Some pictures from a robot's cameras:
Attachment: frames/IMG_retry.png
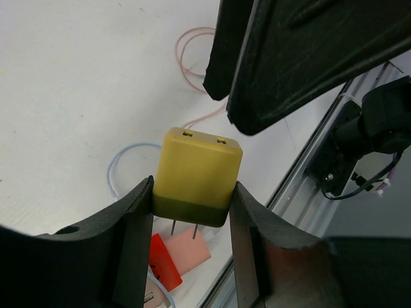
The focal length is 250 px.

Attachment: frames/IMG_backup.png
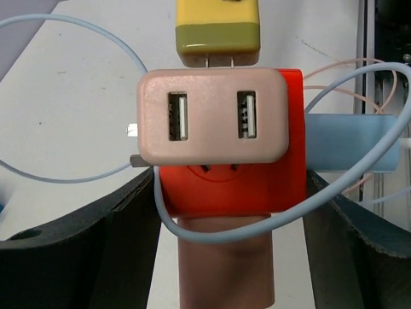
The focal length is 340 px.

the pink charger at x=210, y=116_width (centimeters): 2.6
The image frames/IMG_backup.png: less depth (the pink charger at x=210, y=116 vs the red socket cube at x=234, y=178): pink charger
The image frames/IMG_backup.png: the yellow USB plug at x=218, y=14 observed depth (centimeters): 16.1
